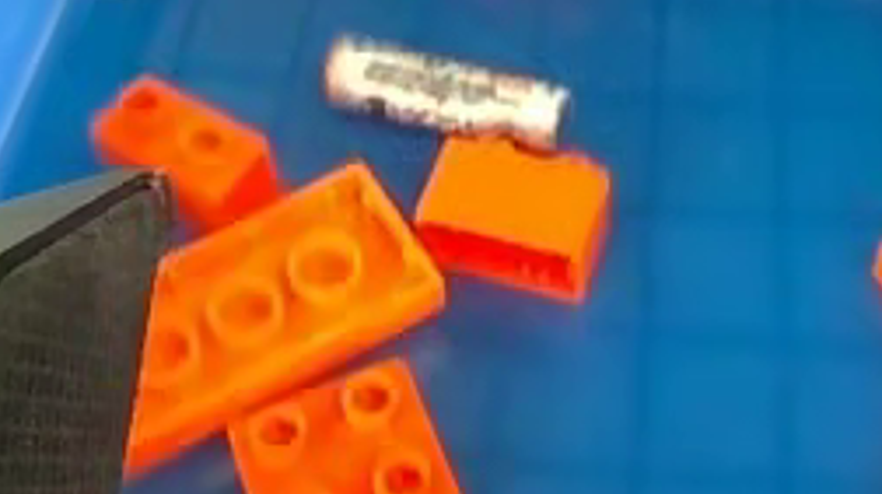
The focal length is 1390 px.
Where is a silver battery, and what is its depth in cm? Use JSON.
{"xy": [439, 92], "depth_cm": 25.7}
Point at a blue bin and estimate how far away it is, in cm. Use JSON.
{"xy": [691, 450], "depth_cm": 22.2}
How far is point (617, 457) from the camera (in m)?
0.222
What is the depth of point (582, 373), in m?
0.232
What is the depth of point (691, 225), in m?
0.250
